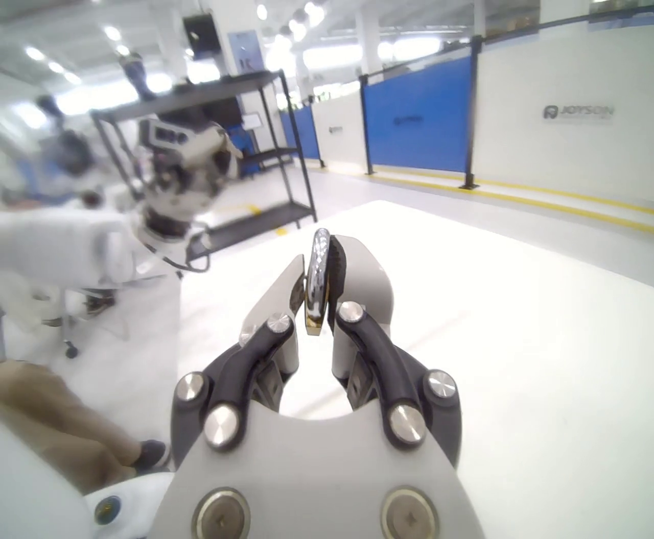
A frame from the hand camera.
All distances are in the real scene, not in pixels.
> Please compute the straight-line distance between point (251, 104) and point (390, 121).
Roughly 2.91 m.
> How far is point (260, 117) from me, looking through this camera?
Close to 4.50 m.
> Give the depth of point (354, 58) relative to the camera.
The depth is 4.64 m.
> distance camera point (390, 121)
The camera is 2.87 m from point (390, 121).
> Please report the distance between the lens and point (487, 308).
It's 0.32 m away.
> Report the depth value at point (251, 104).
That's 4.45 m.
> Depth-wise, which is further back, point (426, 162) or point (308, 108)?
Point (308, 108), by depth.
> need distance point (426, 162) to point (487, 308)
My estimate is 2.75 m.
